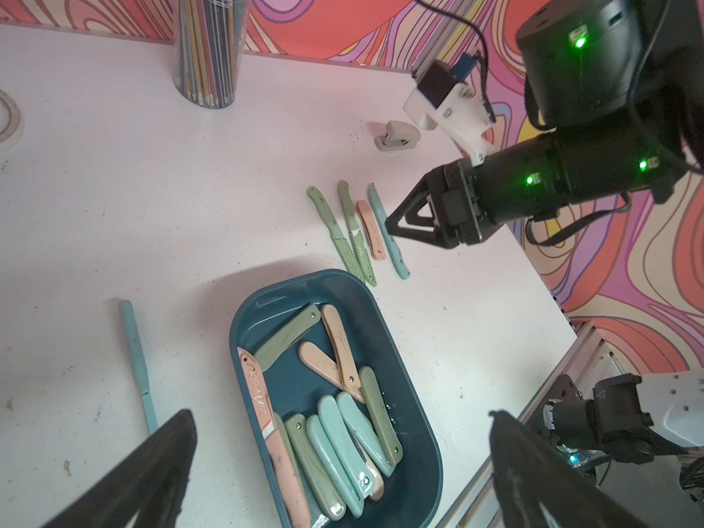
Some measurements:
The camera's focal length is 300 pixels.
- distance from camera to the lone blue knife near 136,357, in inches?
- 9.9 in
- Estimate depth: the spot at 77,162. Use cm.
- 30.1 cm
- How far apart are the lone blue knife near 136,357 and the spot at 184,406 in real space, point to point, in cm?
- 6.0 cm
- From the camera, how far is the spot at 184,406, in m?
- 0.267 m
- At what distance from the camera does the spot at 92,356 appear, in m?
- 0.248 m
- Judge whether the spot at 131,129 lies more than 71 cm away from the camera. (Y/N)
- N
